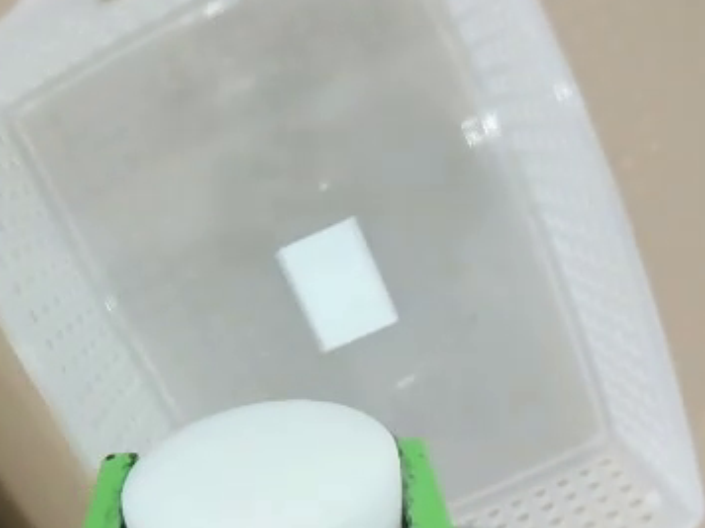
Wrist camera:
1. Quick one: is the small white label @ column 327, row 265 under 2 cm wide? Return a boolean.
False
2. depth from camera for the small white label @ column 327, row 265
Around 30.6 cm.
